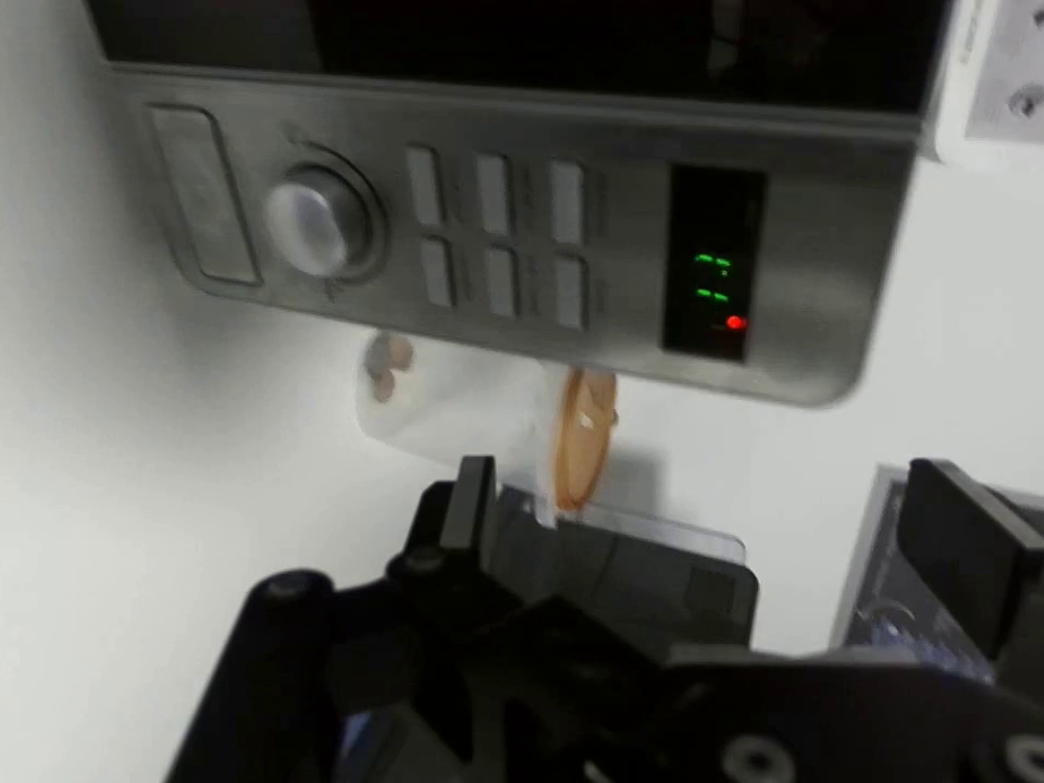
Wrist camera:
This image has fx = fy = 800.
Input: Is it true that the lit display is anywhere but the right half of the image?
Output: no
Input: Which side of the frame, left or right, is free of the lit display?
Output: left
